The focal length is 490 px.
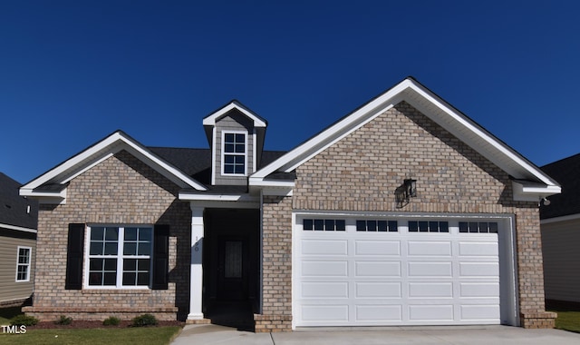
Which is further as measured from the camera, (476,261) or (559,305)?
(559,305)

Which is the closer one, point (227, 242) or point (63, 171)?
point (63, 171)

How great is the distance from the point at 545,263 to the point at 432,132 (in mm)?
9940

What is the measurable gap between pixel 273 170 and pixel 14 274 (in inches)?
530

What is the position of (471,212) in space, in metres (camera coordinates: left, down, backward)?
(-4.47, 0.99, -11.99)

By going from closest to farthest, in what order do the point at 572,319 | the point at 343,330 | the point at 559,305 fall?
1. the point at 343,330
2. the point at 572,319
3. the point at 559,305

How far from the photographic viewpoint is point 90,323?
12219 mm

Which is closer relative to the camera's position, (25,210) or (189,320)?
(189,320)

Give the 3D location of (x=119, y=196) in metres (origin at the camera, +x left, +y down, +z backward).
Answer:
(4.59, 0.64, -13.10)

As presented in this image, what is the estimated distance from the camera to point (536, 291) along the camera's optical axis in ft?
39.0

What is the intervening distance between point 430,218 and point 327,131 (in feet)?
10.9

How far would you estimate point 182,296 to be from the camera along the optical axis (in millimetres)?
12836

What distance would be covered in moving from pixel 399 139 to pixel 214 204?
16.6 feet

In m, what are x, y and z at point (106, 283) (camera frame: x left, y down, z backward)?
(4.82, 2.91, -12.80)

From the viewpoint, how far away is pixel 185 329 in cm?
1141

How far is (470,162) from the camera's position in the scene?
1226cm

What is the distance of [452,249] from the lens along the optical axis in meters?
12.1

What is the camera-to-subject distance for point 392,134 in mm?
12141

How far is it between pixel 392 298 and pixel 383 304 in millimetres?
272

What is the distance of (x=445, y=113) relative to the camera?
11984 mm

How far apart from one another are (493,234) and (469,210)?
3.30 feet

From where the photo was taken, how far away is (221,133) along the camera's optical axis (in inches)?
578

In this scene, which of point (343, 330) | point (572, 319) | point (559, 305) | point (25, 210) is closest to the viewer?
point (343, 330)
